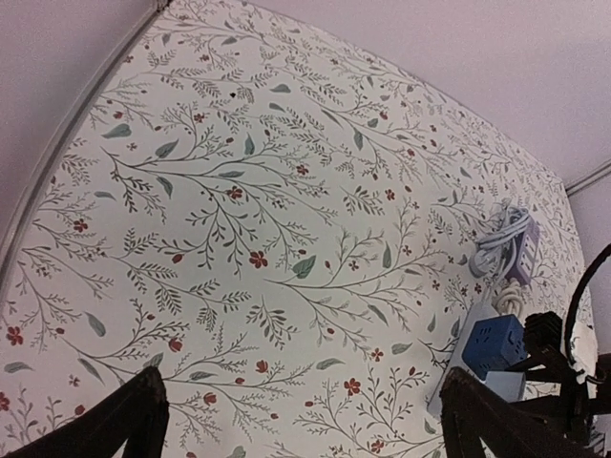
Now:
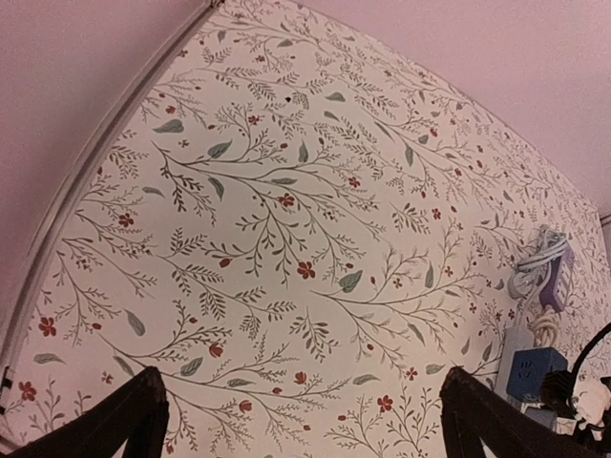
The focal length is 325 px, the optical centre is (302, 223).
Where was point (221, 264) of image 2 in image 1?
[174, 260]
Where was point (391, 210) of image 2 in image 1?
[342, 194]
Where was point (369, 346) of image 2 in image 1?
[330, 330]
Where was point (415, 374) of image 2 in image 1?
[381, 355]
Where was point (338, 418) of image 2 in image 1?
[305, 404]
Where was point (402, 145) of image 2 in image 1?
[350, 130]
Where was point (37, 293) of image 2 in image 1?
[3, 304]
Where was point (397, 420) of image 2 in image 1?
[367, 402]
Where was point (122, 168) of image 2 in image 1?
[74, 175]
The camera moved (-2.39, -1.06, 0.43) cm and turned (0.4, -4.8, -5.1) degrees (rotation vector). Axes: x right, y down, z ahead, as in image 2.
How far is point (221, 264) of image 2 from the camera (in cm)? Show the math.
Same point in image 1: (174, 260)
Lens distortion: too large to triangulate
Depth ≈ 29.1 cm
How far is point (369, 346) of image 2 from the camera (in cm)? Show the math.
Same point in image 1: (330, 330)
Lens distortion: too large to triangulate
Depth ≈ 31.1 cm
